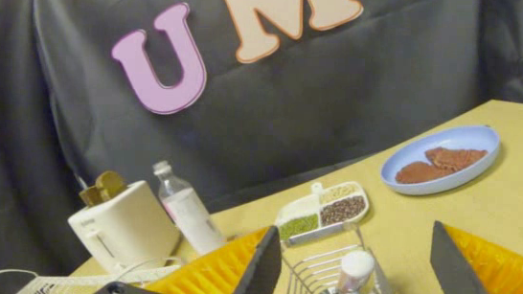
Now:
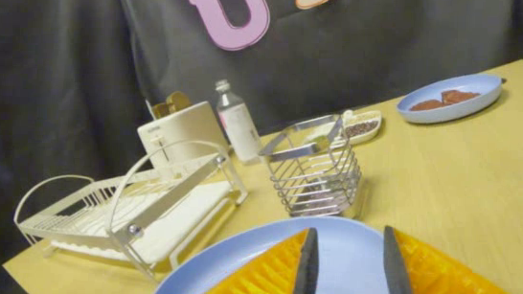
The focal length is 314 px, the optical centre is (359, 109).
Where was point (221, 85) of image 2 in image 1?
[161, 168]
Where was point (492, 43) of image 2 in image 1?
[459, 87]
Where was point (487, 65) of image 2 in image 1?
[456, 111]
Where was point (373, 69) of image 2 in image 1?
[329, 126]
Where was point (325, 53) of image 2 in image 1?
[272, 112]
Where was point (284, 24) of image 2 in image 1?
[224, 81]
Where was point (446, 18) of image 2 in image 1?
[407, 63]
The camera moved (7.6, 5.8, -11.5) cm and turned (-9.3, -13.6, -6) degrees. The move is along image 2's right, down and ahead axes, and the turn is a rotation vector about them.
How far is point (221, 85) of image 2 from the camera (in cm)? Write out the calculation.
Same point in image 1: (161, 168)
Lens distortion: too large to triangulate
Depth ≈ 59.8 cm
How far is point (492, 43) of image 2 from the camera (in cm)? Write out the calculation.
Same point in image 1: (459, 87)
Lens distortion: too large to triangulate
Depth ≈ 78.3 cm
